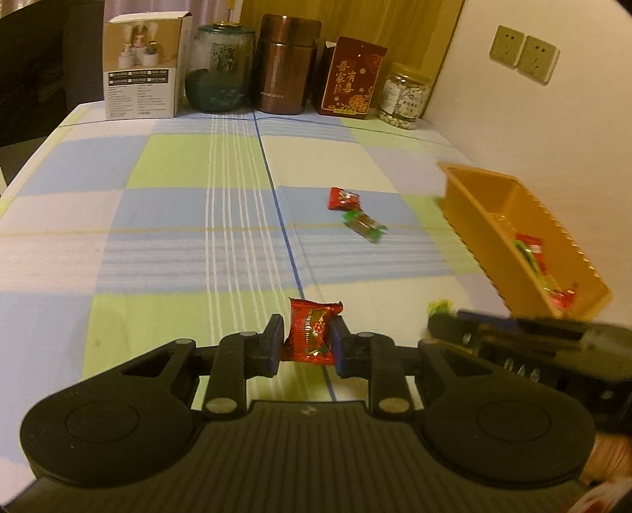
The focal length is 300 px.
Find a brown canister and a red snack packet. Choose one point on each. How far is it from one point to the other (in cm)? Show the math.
Brown canister: at (288, 42), depth ≈ 41.7 cm
Red snack packet: at (308, 341), depth ≈ 14.2 cm
Gap in the image plane ≈ 40.6 cm
Depth gap = 41.7 − 14.2 = 27.5 cm
Distance = √(gap in the image plane² + depth gap²) = √(40.6² + 27.5²) = 49.0 cm
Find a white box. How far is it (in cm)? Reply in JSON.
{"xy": [145, 47], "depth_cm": 32.5}
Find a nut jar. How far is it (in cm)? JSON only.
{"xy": [407, 88], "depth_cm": 53.5}
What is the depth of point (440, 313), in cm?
18.2
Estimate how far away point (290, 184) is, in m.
0.352
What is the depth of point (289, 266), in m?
0.261
